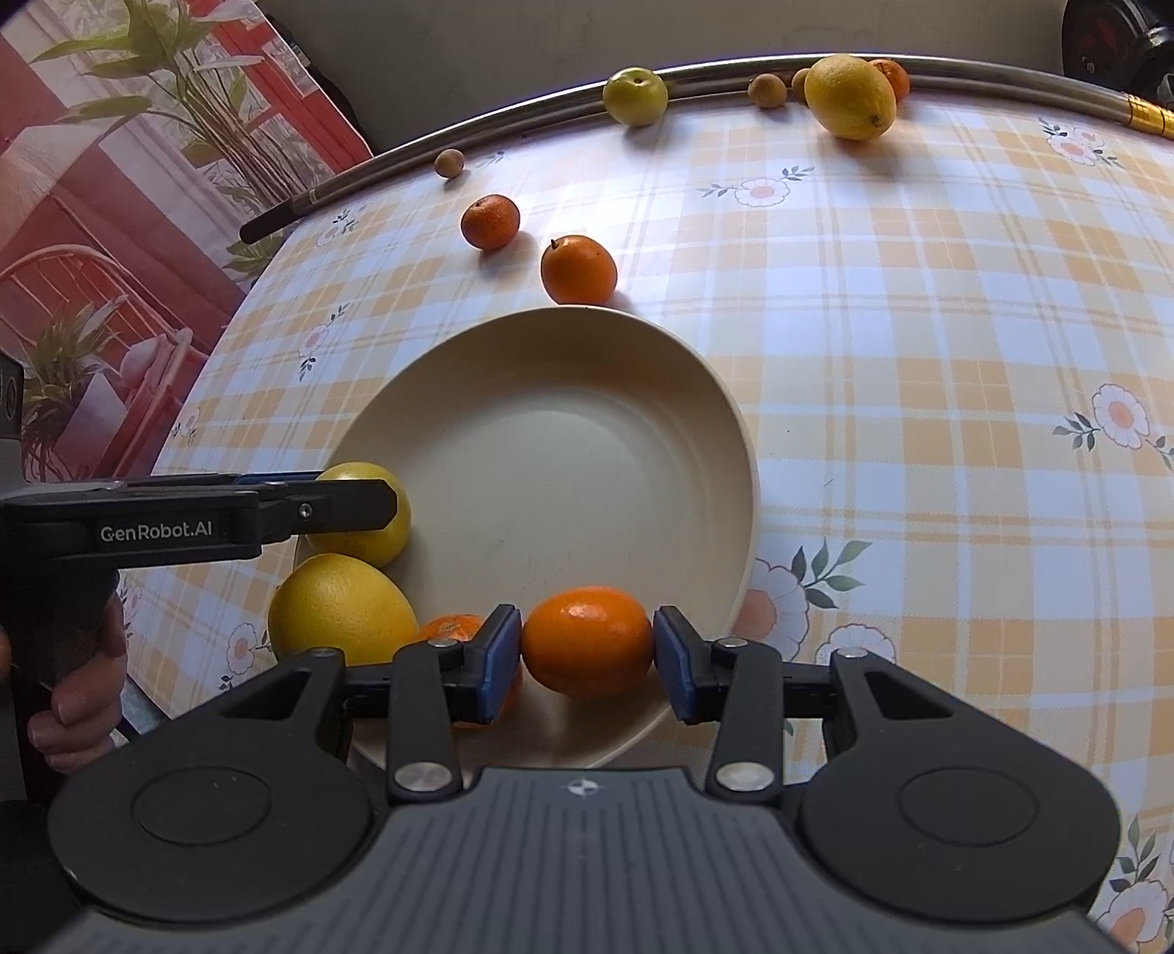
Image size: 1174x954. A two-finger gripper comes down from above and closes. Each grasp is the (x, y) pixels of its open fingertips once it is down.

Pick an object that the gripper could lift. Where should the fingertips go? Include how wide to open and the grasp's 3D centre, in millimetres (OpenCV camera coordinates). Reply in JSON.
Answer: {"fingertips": [[444, 258], [553, 206]], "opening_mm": 78, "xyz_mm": [-54, -160, 318]}

